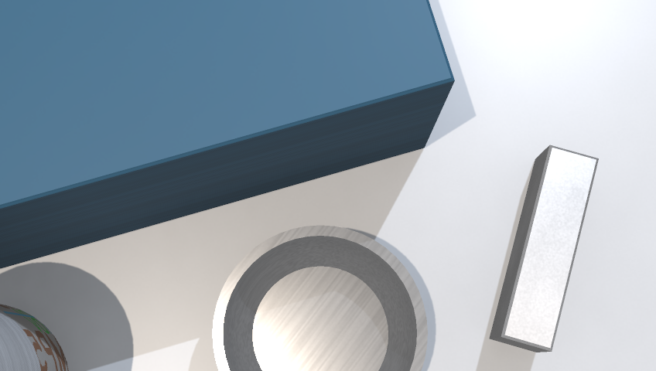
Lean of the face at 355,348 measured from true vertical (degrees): 90
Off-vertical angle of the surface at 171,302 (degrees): 90
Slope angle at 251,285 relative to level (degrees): 68
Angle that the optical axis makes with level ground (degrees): 80
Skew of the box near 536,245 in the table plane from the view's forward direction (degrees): 15
